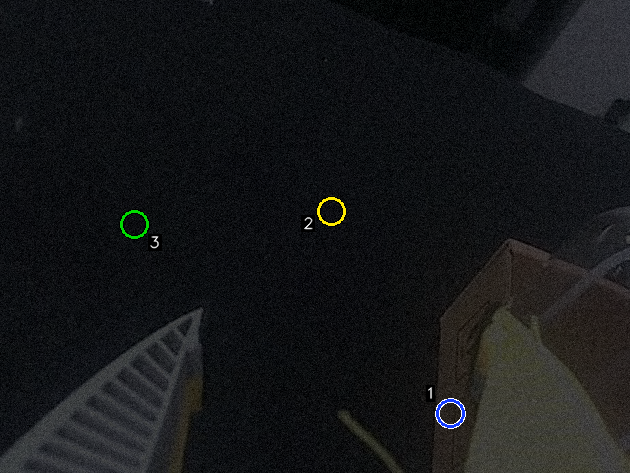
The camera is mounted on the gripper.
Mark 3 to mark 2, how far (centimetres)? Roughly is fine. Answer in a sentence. The Euclidean distance from mark 3 to mark 2 measures 9 centimeters.
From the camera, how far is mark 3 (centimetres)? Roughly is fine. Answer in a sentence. The estimated depth of mark 3 from the camera is 24 centimeters.
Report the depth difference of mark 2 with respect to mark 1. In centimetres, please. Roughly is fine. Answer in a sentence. Behind mark 1, at a greater camera distance, sits mark 2, by 6 centimeters.
